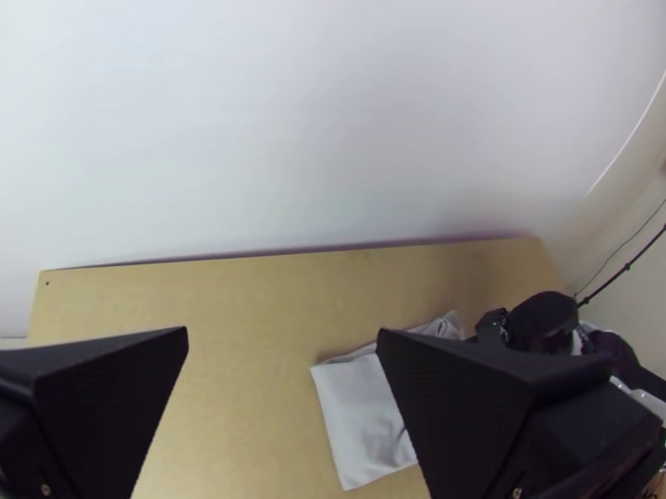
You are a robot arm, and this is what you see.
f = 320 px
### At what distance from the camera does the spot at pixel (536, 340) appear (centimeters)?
24.3

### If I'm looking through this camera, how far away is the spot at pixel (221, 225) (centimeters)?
46.3

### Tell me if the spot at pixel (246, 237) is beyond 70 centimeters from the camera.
no

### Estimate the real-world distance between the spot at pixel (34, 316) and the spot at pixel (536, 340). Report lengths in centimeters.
67.5

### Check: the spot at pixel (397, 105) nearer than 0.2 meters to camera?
no

